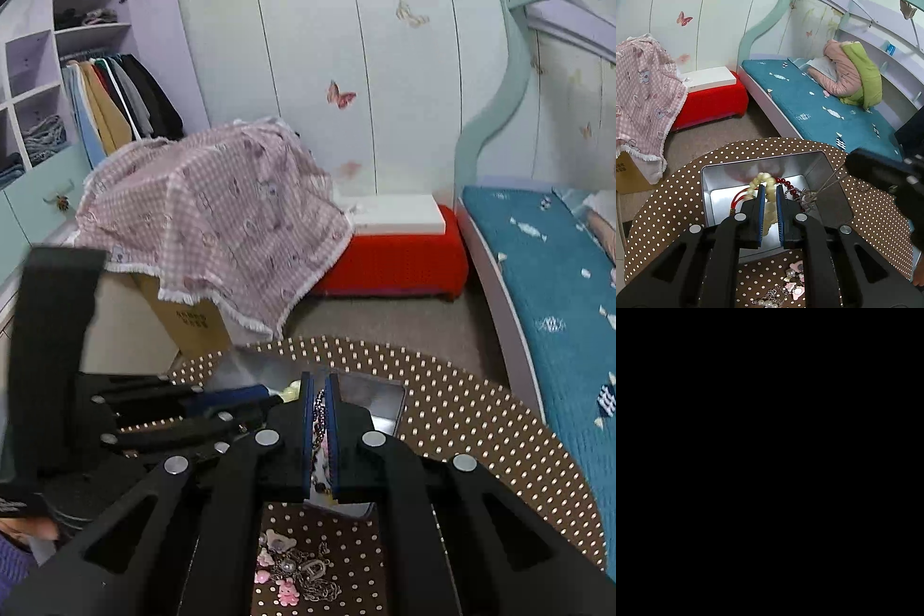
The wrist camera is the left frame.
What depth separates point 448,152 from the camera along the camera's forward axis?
3.506 feet

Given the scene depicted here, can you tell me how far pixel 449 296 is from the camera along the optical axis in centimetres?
122.4

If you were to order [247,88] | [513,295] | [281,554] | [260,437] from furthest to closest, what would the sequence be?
[247,88], [513,295], [281,554], [260,437]

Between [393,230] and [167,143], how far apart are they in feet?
3.37

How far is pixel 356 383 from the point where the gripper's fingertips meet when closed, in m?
0.07

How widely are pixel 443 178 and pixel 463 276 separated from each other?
0.47 meters

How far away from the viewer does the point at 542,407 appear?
1.464ft

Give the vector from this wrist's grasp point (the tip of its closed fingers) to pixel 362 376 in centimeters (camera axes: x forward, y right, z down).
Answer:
(6.4, 3.2, 1.0)

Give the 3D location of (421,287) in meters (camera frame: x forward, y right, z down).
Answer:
(1.192, 0.487, -0.091)

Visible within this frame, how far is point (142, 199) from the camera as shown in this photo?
2.177 feet

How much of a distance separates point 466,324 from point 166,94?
1714mm

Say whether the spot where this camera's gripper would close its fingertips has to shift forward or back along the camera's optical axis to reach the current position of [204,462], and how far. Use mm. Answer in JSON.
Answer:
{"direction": "back", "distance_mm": 56}

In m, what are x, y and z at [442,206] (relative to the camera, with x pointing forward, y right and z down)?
(1.229, 0.638, -0.483)

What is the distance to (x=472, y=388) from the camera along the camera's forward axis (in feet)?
0.75

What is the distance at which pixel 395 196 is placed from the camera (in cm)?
125.2

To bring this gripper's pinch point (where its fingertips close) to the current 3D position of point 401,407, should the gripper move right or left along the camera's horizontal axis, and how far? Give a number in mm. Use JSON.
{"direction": "right", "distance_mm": 53}

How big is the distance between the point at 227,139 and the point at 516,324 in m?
0.98

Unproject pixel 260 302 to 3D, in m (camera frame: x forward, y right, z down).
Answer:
(0.932, -0.153, -0.018)

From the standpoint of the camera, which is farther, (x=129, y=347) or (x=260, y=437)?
(x=129, y=347)

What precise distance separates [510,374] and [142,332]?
1252mm

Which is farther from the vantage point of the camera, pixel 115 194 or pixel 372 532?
pixel 115 194

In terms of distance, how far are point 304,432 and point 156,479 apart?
0.05m

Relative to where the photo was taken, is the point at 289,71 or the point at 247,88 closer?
the point at 289,71

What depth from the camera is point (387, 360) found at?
0.899 feet

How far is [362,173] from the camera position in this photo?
4.072 feet

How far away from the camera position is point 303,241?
110.0 cm

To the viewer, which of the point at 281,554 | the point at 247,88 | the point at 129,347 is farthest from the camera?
the point at 247,88
